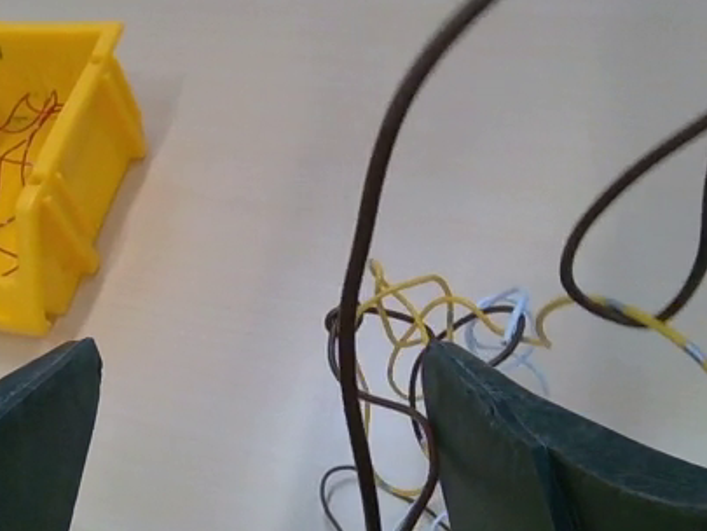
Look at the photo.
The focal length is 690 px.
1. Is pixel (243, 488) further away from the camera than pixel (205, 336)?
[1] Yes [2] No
2
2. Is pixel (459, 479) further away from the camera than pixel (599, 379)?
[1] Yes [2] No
2
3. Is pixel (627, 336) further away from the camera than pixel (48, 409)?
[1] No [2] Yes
2
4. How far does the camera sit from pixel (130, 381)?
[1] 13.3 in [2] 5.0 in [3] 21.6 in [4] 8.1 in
1
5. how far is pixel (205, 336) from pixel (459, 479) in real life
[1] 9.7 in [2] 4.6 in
1
